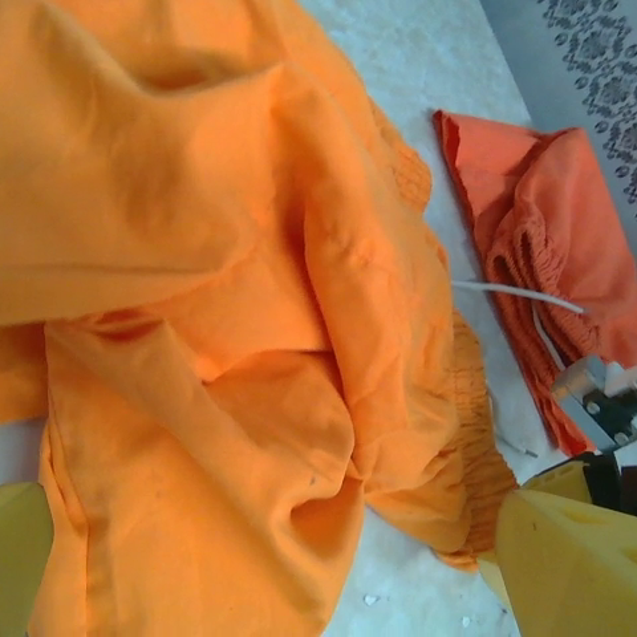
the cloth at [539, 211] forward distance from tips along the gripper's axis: 0.378 m
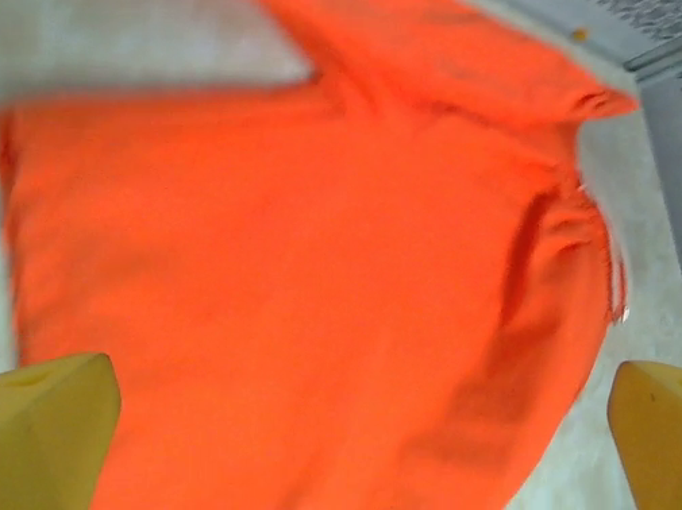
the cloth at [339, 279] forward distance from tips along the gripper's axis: 0.202 m
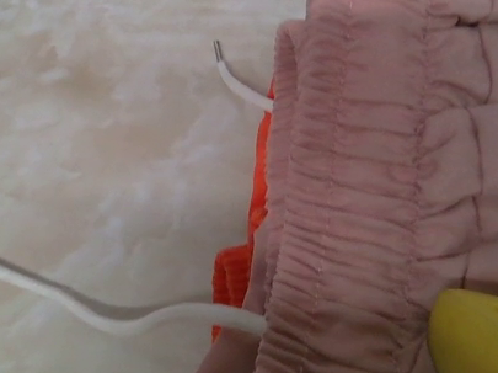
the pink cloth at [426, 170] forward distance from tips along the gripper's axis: 0.016 m
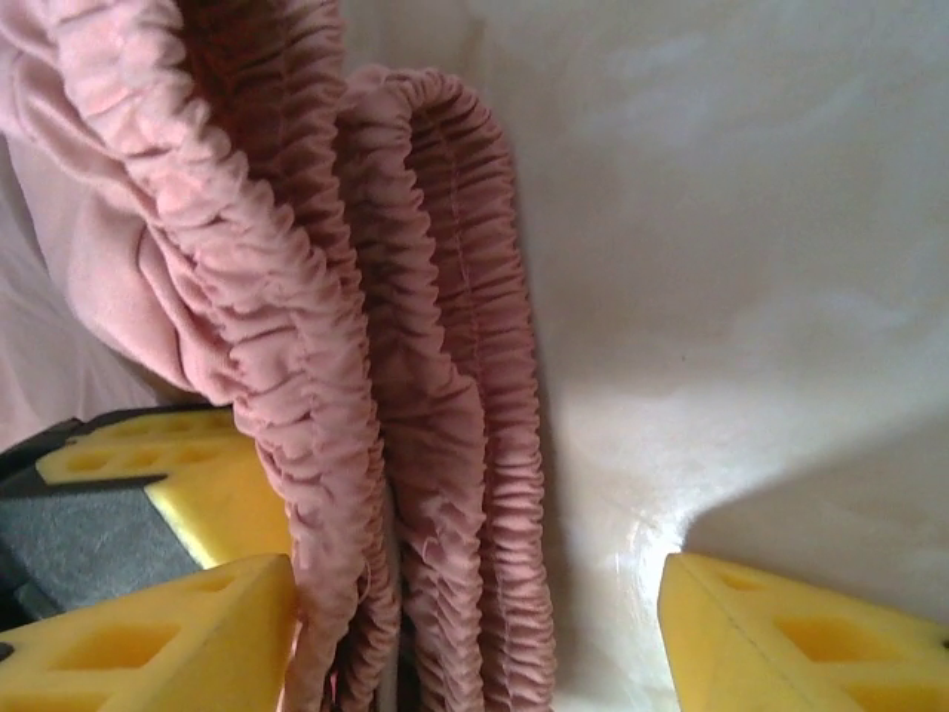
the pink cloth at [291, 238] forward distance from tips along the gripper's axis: 0.008 m
